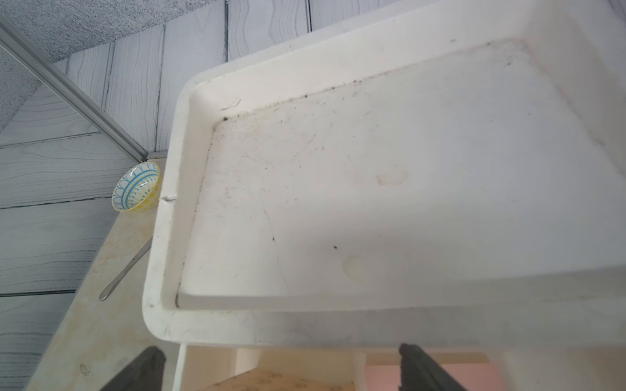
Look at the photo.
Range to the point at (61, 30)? Around 460 mm.
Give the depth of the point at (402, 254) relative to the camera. Around 143 mm.
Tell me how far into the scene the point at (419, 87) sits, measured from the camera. Around 196 mm.
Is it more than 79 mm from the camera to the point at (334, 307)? Yes.
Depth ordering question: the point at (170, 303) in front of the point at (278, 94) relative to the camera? Yes.
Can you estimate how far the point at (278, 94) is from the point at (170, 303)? Around 169 mm.
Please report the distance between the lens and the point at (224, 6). Around 424 mm.
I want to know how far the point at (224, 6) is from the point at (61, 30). Around 343 mm.
